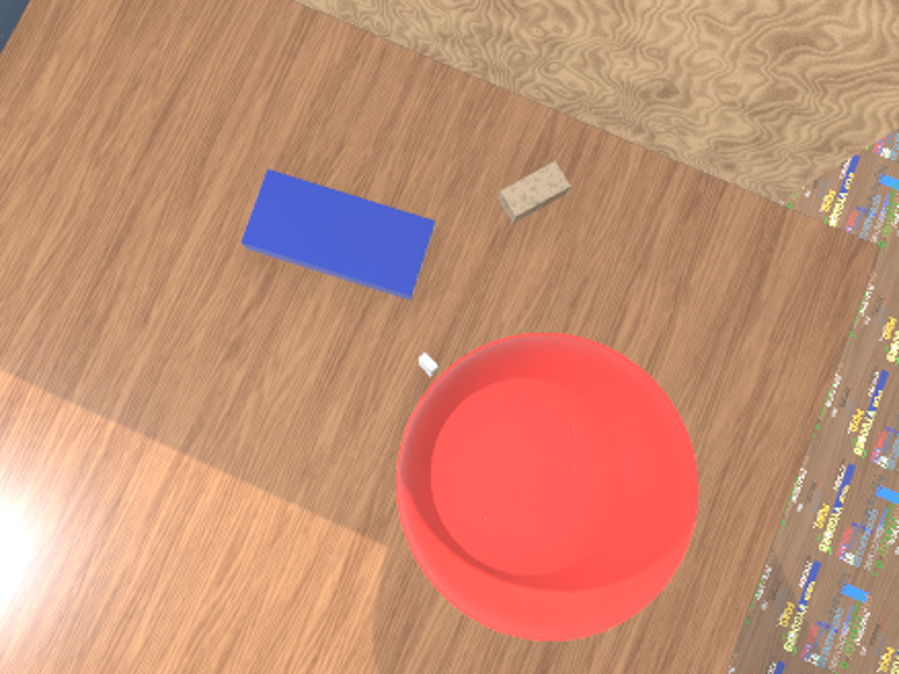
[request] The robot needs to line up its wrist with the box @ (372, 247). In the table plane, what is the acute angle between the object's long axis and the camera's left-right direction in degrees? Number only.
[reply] 17
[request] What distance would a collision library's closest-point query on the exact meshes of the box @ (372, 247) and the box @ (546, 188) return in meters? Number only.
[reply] 0.068
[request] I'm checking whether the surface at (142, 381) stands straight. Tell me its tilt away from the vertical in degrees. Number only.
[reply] 90
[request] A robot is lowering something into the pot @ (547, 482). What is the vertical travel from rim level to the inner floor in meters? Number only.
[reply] 0.098
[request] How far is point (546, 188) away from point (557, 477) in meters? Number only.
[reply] 0.270
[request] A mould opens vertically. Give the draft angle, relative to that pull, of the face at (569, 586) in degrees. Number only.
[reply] 27
